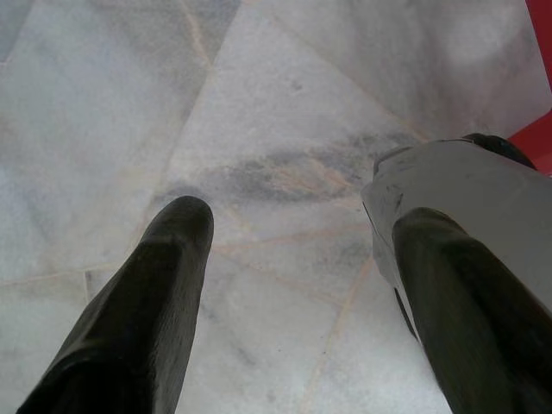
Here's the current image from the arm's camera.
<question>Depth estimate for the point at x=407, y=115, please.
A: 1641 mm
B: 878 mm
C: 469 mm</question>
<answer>C</answer>
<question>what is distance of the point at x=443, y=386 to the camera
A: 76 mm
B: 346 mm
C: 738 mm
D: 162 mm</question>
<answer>A</answer>
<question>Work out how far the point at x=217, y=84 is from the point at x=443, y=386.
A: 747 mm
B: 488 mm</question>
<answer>B</answer>
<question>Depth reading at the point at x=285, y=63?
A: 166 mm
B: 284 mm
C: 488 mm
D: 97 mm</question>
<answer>C</answer>
